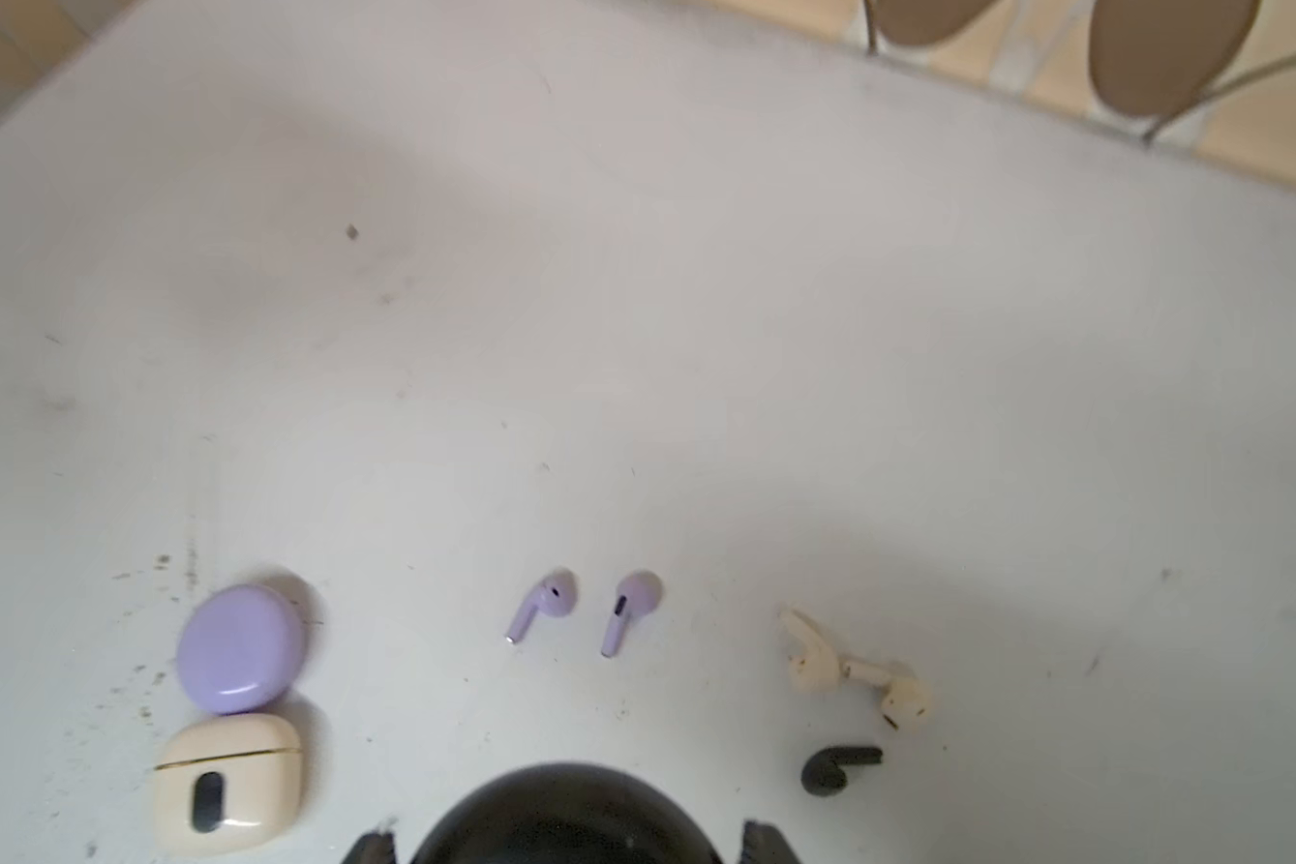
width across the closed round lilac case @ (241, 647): 5.0 cm
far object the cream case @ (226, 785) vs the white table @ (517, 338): The white table
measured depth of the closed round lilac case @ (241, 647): 25.9 cm
